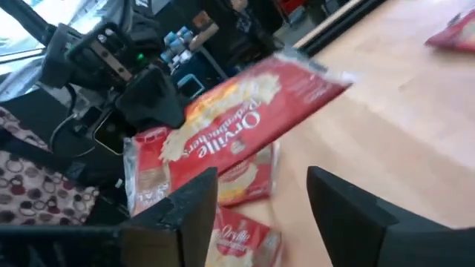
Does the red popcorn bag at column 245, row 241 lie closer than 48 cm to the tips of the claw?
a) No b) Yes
b)
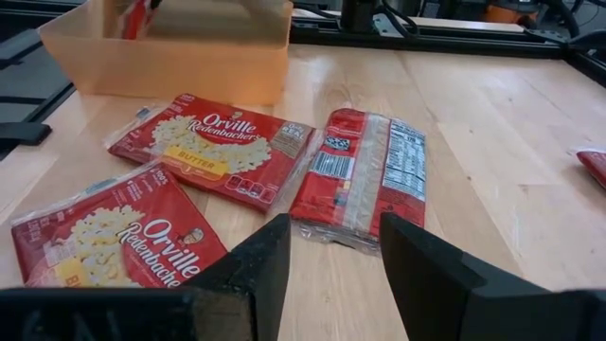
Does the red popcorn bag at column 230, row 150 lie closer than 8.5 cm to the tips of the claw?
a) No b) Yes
a)
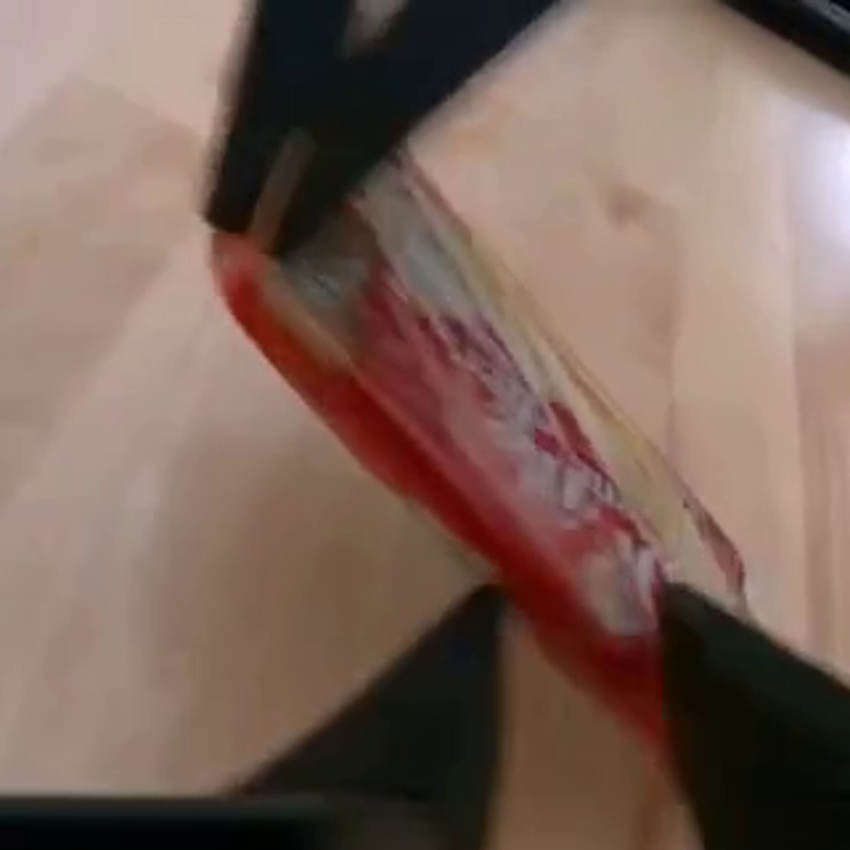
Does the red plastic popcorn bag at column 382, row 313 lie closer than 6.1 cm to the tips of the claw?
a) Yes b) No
a)
